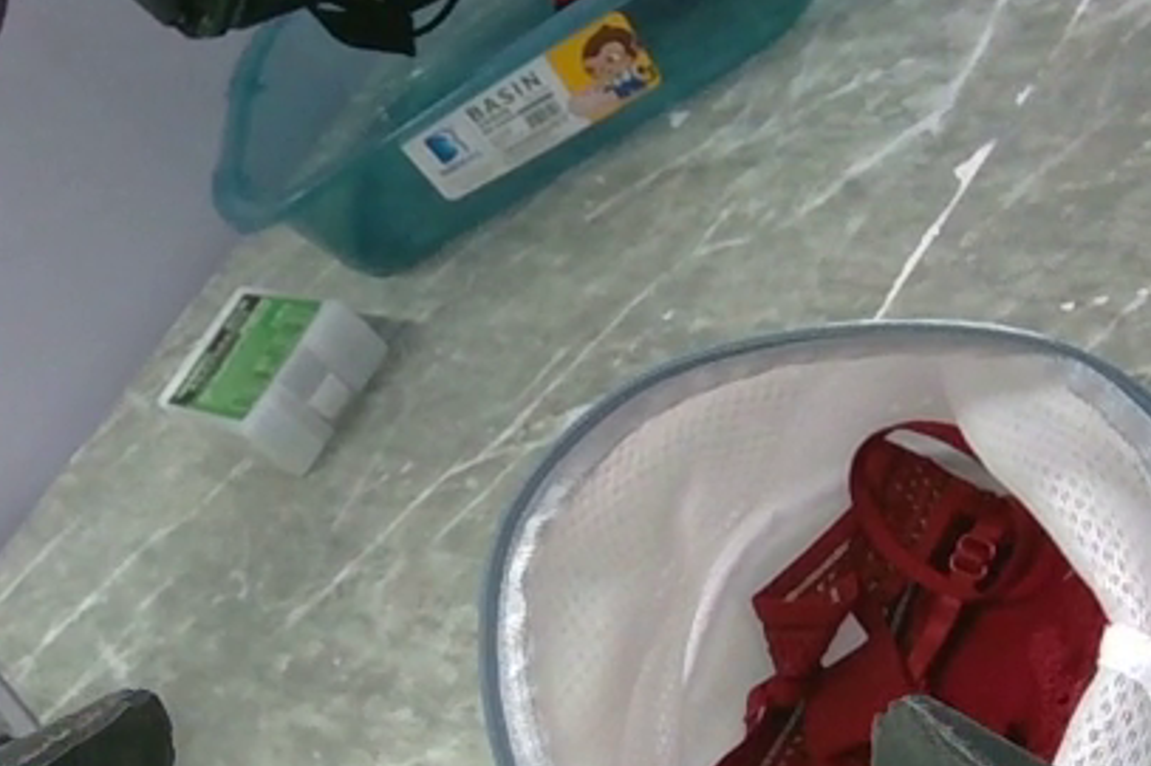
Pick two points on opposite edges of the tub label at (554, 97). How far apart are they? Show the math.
Actual size ≈ 12.3 cm
Edges: (428, 177), (641, 43)
Size in pixels = √((641 − 428)² + (177 − 43)²) = 252 px
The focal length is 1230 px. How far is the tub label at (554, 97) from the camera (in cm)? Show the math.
Depth = focal length × actual size / size in pixels = 1230 × 12.3 / 252 = 60.0 cm
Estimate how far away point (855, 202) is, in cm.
50.8
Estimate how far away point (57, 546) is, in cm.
74.3
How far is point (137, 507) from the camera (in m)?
0.71
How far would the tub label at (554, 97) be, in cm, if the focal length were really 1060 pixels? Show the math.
Depth = focal length × actual size / size in pixels = 1060 × 12.3 / 252 = 51.7 cm
